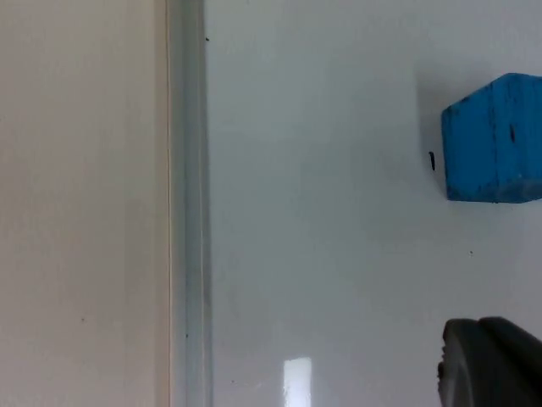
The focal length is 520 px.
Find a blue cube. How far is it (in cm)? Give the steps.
Location: (492, 129)
Edge pixels: (491, 82), (491, 202)
Size in the image = 202 - 82 = 120 px
True size ≈ 5.9 cm
Distance from the camera = focal length × true size / size in the image = 520 × 5.9 / 120 = 25.6 cm
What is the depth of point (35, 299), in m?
0.209
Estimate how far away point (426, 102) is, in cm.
28.6
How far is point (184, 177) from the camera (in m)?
0.237
